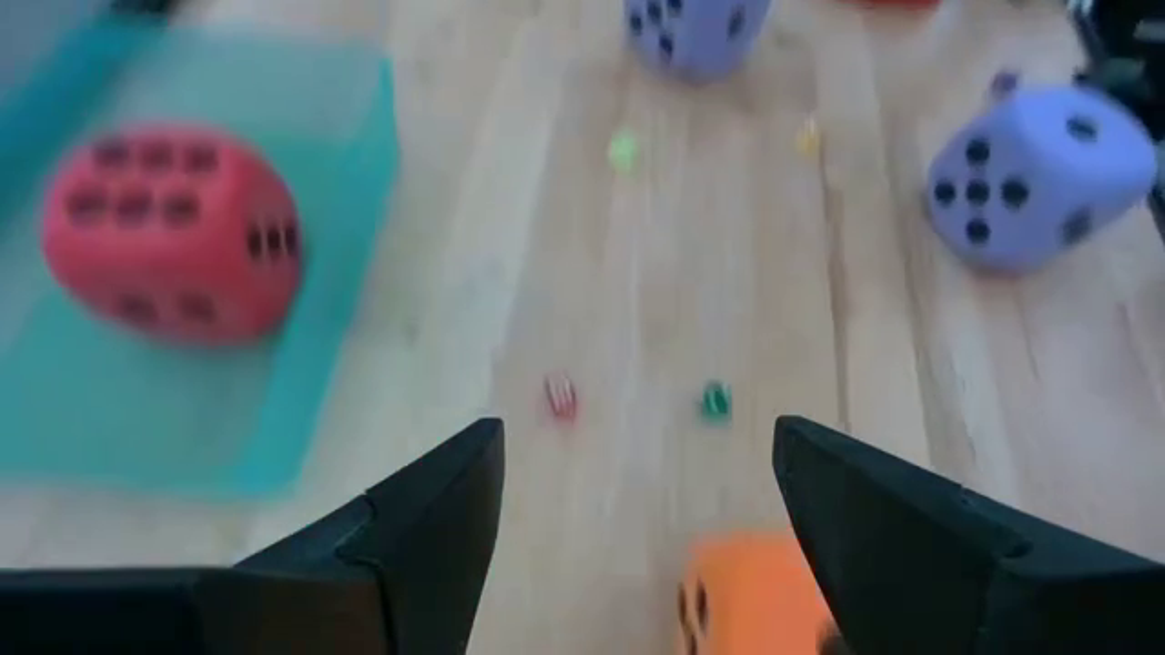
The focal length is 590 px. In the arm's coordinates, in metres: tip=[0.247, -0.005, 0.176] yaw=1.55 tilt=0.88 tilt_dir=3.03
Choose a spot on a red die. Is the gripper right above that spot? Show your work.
Red die: at (172, 224)
Spot straight below the gripper: (568, 577)
Offset right in the picture ≈ -0.177 m
Offset up in the picture ≈ 0.125 m
Picture right, in the arm's axes = (cos(yaw), sin(yaw)) = (cos(1.55), sin(1.55)) = (0.021, 1.000)
Picture up, in the arm's axes = (-sin(yaw), cos(yaw)) = (-1.000, 0.021)
Move = offset right × picture right + offset up × picture up = -0.177 × (0.021, 1.000) + 0.125 × (-1.000, 0.021) = (-0.129, -0.174) m
New position = tip + move = (0.247, -0.005) + (-0.129, -0.174) = (0.118, -0.179) m
Length of the move = √((-0.129)² + (-0.174)²) = 0.217 m
Lined up (within 0.02 m)? 0.217 ≥ 0.02, so no
